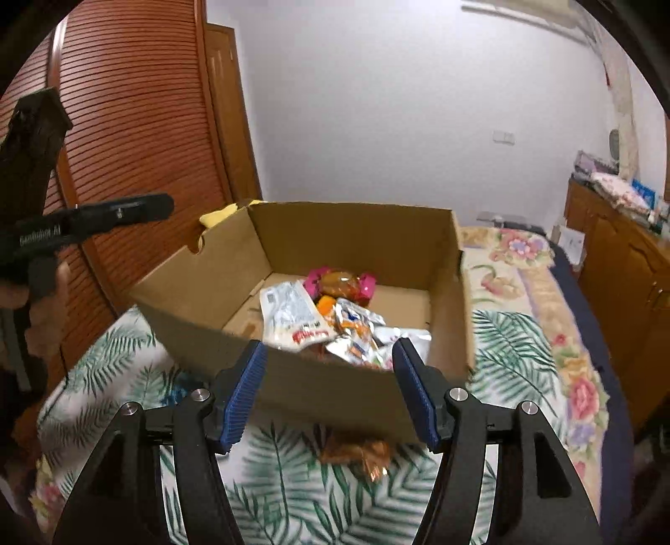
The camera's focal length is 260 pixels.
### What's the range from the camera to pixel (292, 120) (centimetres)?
173.3 centimetres.

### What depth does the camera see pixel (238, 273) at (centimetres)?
36.9 centimetres.

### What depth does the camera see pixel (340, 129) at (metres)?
1.669 metres.

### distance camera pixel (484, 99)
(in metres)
1.164 metres.

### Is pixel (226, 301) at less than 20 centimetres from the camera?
No.

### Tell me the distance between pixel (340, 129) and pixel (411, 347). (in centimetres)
192.0 centimetres.

